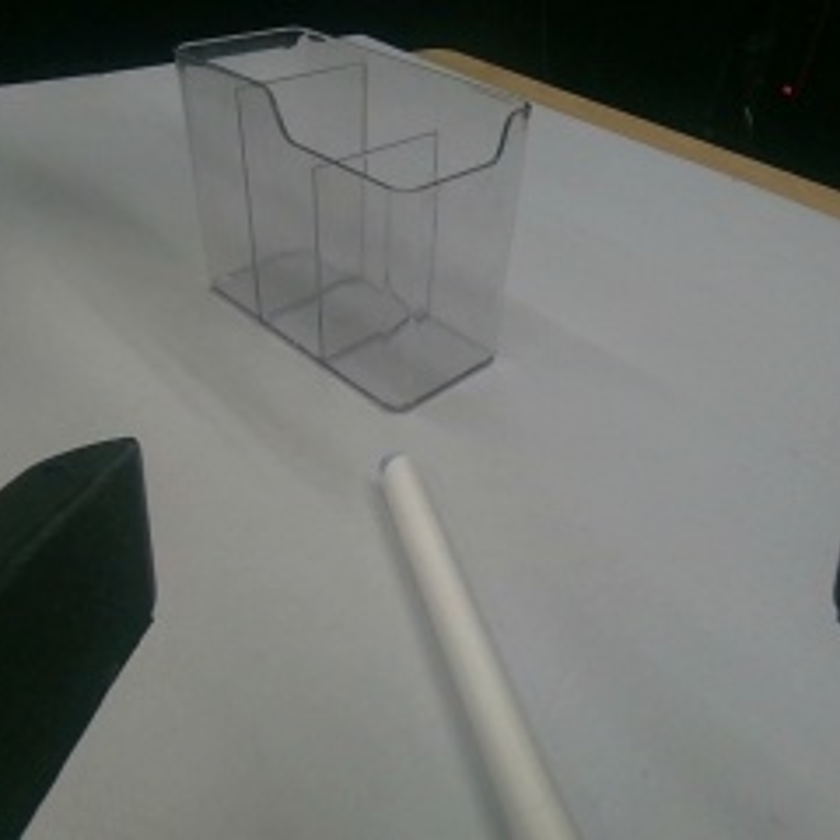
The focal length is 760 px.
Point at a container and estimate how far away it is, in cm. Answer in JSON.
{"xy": [313, 243], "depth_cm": 26.8}
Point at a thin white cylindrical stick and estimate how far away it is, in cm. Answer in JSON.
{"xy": [530, 803], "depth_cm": 16.7}
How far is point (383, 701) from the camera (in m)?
0.193
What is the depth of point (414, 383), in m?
0.283
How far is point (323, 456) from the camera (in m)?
0.263
